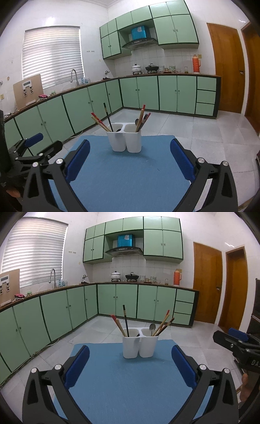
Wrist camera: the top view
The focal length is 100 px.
Is point (58, 57) more remote from the camera than the white two-compartment holder at (125, 138)? Reply YES or NO.
Answer: YES
Is point (169, 154) more remote from the camera than point (174, 123)? Reply YES or NO.
Answer: NO
Is point (176, 127) more remote from the camera than point (101, 79)? Reply YES or NO.
Answer: NO
